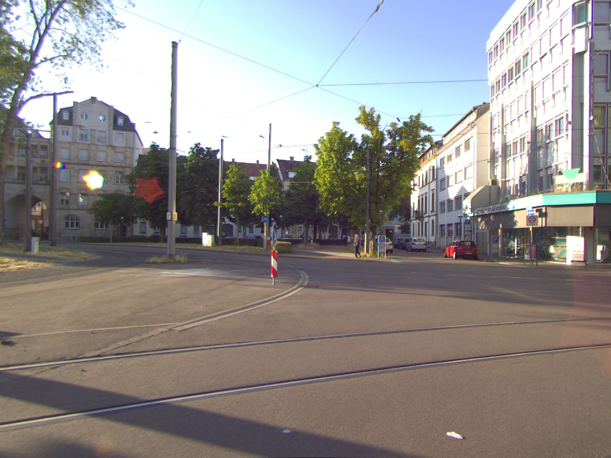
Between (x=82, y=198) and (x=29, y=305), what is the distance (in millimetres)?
73159

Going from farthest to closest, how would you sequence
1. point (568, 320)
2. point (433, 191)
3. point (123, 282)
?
point (433, 191)
point (123, 282)
point (568, 320)

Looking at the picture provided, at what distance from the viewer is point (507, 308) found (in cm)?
747

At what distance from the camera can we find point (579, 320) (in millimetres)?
6514

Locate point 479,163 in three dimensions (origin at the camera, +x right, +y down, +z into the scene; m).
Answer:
(17.30, -6.29, 37.03)

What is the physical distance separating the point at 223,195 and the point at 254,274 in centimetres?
3225

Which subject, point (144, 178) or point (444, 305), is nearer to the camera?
point (444, 305)

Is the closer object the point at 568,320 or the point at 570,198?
the point at 568,320

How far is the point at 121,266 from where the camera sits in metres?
16.1

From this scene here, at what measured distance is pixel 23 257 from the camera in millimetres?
18559

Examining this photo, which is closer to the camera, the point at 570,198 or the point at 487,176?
the point at 570,198

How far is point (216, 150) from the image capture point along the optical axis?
45.3 metres

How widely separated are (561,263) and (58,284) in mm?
23741

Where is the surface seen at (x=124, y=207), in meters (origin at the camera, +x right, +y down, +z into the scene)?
(-24.64, -2.83, 51.98)

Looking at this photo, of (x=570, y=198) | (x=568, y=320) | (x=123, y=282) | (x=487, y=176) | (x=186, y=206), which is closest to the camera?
(x=568, y=320)

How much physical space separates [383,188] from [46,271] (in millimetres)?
22110

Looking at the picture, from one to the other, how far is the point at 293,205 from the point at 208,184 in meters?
11.0

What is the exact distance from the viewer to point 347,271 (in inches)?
587

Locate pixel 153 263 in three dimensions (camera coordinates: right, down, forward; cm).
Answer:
(-721, 156, 1807)

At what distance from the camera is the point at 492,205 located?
27.5 meters

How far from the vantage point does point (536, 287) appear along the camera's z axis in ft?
34.0

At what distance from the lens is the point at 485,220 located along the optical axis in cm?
2919

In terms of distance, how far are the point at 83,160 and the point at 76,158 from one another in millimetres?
1086
